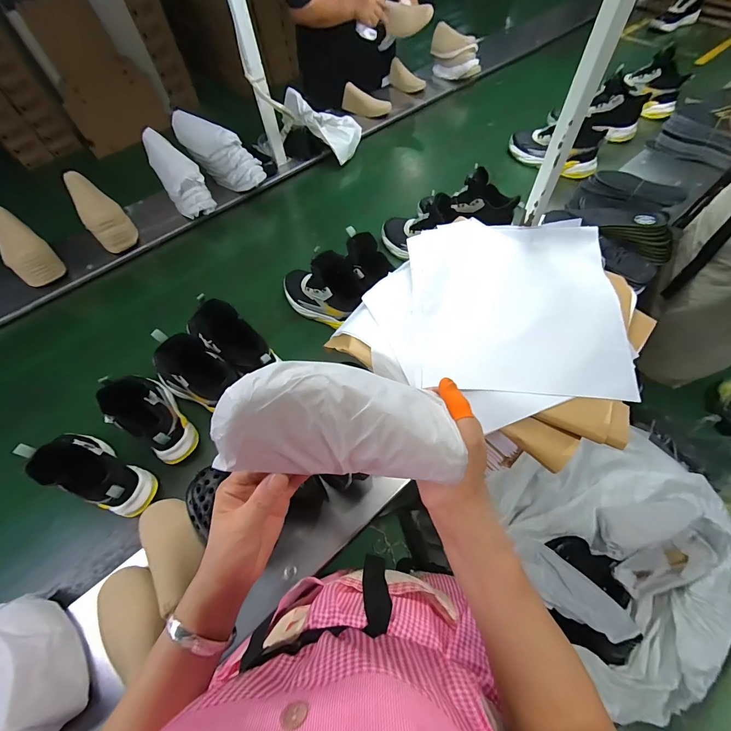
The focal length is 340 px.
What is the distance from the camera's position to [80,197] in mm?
899

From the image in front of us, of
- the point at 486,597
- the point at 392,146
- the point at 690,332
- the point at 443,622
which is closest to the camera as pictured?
the point at 486,597

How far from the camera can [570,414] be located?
1.568ft

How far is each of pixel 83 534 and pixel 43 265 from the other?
0.729 metres

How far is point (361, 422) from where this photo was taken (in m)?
0.250

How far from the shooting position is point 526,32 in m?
1.554

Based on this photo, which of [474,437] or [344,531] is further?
[344,531]

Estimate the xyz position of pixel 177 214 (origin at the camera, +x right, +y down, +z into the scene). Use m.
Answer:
(-0.588, -0.472, 1.060)

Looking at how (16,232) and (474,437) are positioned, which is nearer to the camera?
(474,437)

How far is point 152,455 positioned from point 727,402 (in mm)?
1854

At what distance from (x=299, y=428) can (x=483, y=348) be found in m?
0.366

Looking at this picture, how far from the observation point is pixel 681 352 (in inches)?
40.28

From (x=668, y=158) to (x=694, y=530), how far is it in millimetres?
1106

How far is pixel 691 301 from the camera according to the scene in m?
0.932

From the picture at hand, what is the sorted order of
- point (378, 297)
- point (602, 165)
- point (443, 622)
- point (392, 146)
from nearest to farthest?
point (443, 622) → point (378, 297) → point (602, 165) → point (392, 146)

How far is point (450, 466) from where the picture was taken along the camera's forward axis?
0.263m

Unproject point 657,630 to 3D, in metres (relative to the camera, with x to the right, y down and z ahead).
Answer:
(0.696, 0.631, 0.810)

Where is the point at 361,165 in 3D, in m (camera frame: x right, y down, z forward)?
(-0.016, -0.758, 1.287)

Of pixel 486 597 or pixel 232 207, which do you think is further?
pixel 232 207

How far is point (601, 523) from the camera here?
2.738ft

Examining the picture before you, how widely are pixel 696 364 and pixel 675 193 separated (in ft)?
1.662

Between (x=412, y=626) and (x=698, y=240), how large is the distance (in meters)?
1.158

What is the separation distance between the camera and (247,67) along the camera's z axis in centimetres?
95.5
